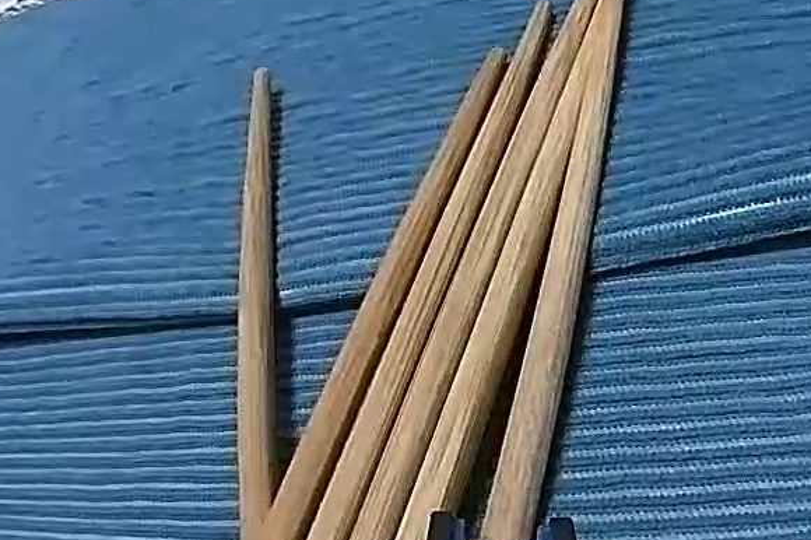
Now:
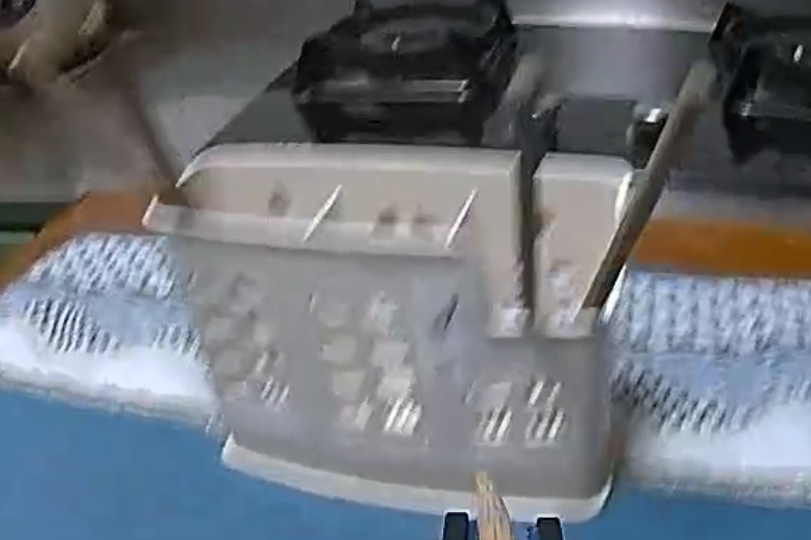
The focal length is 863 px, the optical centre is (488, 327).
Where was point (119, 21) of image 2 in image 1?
out of view
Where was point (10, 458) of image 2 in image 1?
out of view
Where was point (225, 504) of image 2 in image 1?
out of view
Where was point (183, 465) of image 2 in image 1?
out of view
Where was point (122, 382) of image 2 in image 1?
out of view
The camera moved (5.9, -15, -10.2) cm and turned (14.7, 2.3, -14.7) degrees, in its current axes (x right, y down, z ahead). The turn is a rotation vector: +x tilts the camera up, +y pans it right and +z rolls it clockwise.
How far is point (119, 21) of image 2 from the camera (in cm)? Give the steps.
In image 1: out of view, so can't triangulate
Estimated depth ≈ 119.1 cm
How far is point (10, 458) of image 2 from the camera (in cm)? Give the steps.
In image 1: out of view, so can't triangulate
Estimated depth ≈ 42.9 cm
